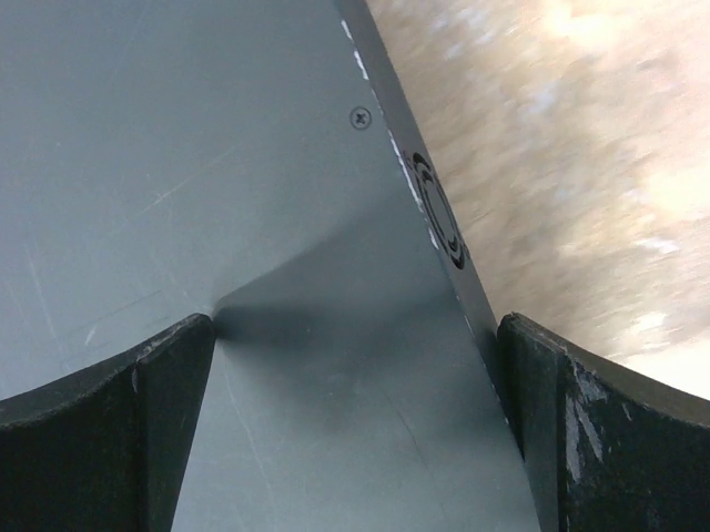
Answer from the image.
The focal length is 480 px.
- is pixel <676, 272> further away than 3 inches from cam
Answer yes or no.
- Yes
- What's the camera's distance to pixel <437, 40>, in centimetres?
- 15.5 centimetres
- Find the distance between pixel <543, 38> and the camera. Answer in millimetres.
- 145 millimetres
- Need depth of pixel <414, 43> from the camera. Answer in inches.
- 6.2 inches
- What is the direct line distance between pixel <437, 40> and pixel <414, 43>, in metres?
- 0.008 metres
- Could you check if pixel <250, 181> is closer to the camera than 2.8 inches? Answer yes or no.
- No
